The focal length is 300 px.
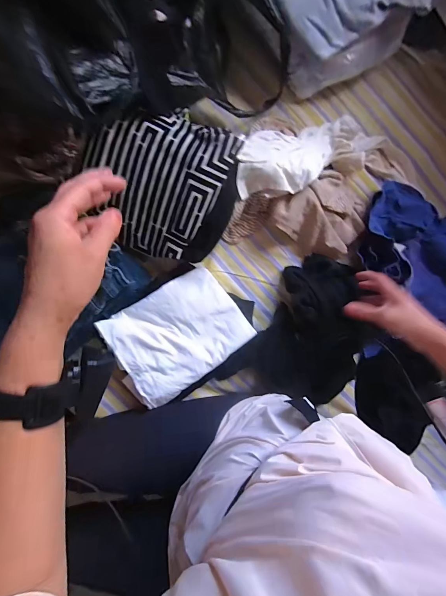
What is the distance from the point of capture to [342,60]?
0.521m

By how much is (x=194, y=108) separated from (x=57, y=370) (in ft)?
1.771

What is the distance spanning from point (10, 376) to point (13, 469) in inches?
2.83

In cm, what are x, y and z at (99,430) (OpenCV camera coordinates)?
(-24.0, 25.8, 59.0)

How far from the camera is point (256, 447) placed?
42.4cm

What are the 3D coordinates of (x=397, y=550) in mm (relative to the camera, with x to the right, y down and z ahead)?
(119, 173, 204)

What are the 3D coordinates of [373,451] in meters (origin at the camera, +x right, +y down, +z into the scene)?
(0.189, 0.193, 0.375)

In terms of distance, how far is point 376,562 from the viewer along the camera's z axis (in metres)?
0.201

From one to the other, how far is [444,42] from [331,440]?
0.749 metres

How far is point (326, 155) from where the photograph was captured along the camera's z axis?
561 mm

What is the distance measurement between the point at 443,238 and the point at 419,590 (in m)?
0.607

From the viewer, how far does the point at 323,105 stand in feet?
1.974

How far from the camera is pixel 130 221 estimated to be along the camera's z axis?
0.528 metres

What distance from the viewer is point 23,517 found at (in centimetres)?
24.1

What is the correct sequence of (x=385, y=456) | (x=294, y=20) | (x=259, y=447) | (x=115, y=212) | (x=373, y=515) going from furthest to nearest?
(x=294, y=20)
(x=259, y=447)
(x=385, y=456)
(x=115, y=212)
(x=373, y=515)

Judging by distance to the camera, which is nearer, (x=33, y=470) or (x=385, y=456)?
(x=33, y=470)

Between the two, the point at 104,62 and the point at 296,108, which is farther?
the point at 296,108

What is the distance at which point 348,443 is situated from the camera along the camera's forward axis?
1.270 feet

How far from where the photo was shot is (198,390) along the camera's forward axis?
0.624m

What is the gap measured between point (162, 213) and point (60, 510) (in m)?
0.412

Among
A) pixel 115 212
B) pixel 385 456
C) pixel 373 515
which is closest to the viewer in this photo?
pixel 373 515

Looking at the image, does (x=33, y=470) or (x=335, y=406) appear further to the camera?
(x=335, y=406)

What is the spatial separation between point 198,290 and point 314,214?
261 mm
